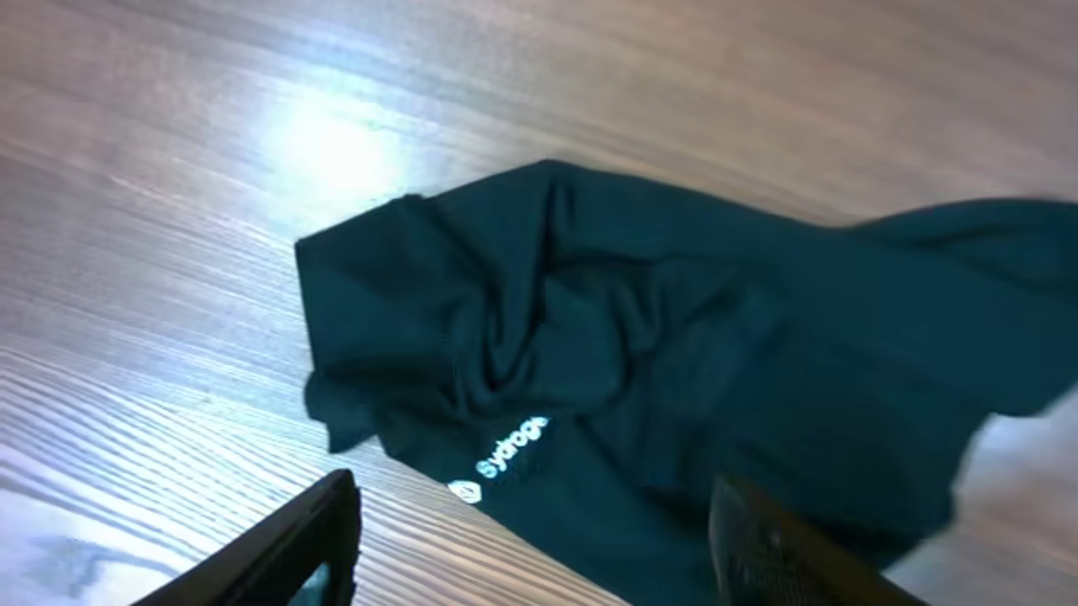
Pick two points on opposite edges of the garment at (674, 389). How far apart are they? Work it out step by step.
Real size ≈ 45.0 cm
Endpoints: (311, 361), (1007, 415)
Size in pixels = sqrt((1007 - 311)^2 + (415 - 361)^2) = 698 px
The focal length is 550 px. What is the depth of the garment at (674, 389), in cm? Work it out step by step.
Distance from the camera = focal length * real size / size in pixels = 550 * 45.0 / 698 = 35.5 cm
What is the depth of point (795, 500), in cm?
35.2
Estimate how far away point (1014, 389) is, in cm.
34.9
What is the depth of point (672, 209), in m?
0.336
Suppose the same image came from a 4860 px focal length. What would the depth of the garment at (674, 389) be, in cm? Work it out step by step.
Distance from the camera = focal length * real size / size in pixels = 4860 * 45.0 / 698 = 313.3 cm
